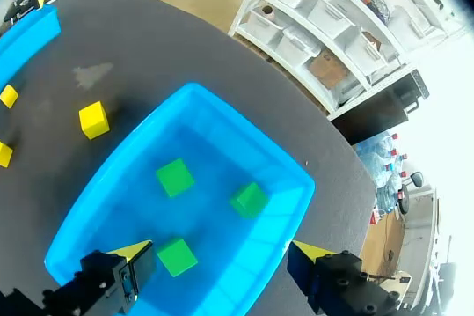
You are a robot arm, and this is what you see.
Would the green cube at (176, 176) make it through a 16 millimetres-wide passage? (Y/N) N
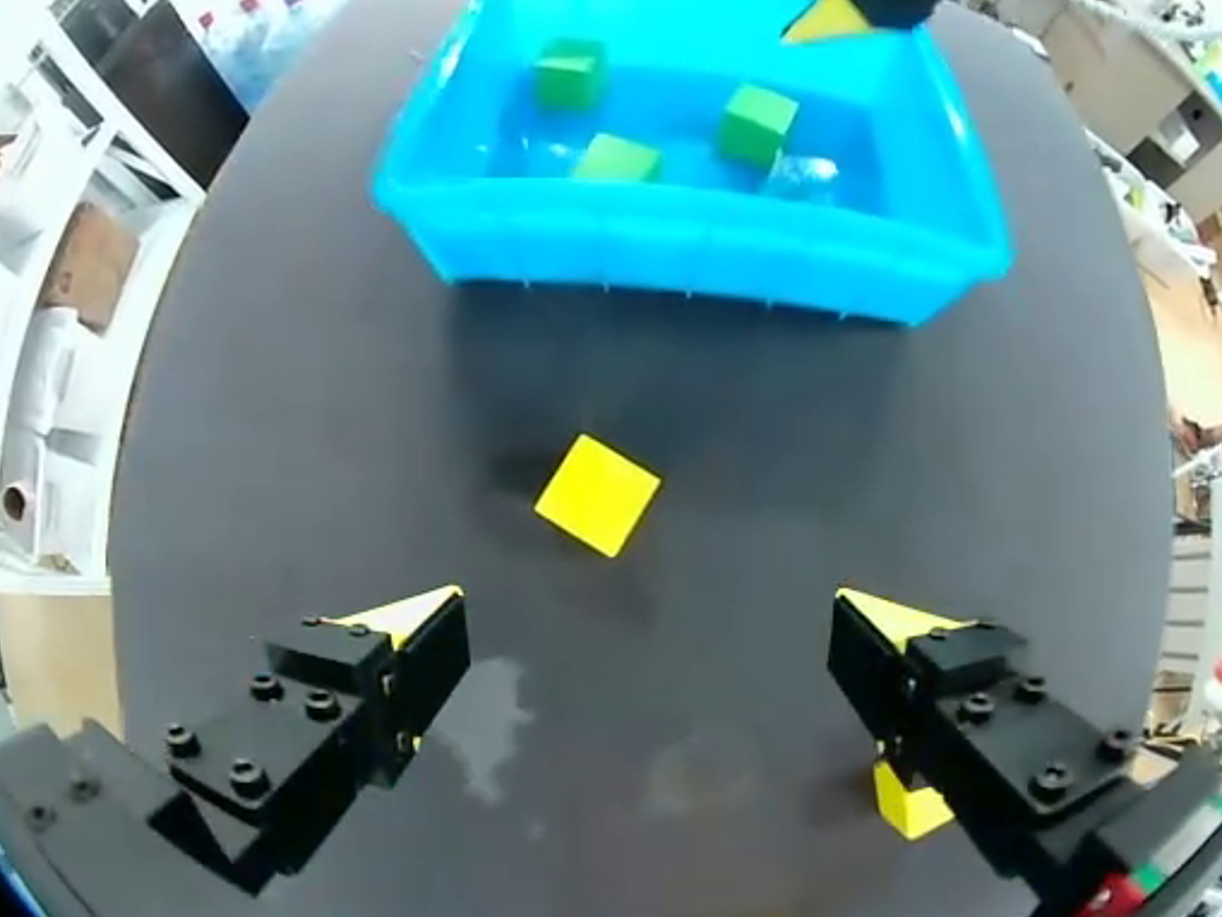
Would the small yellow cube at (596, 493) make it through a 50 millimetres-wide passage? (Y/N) Y
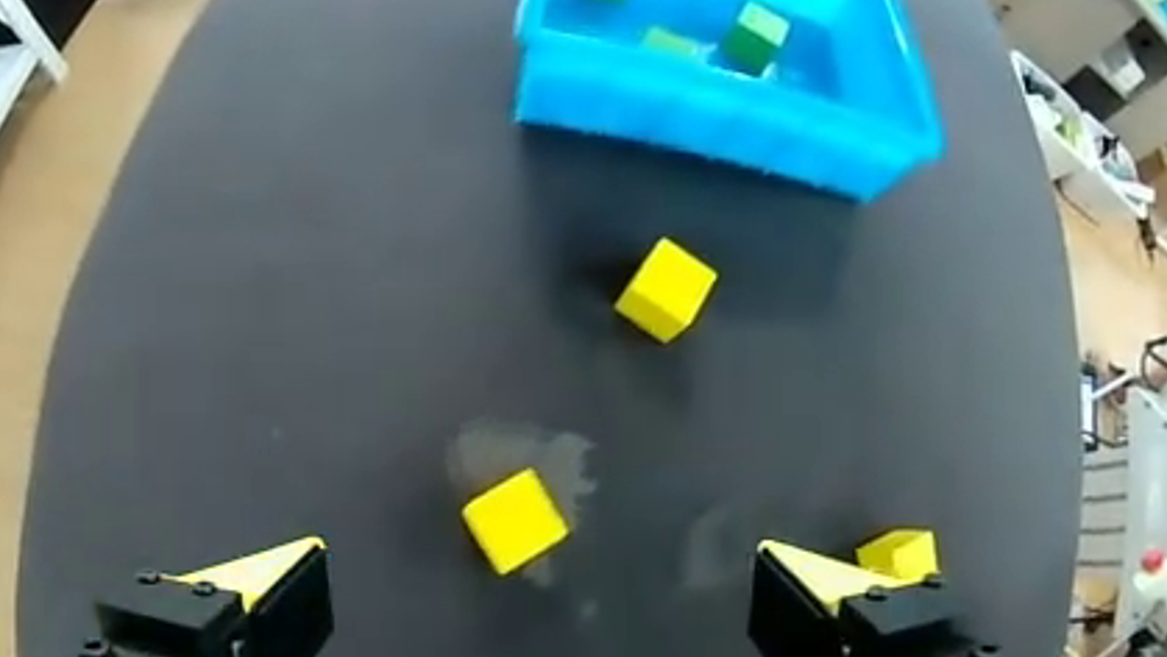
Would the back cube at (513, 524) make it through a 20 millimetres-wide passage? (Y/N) N
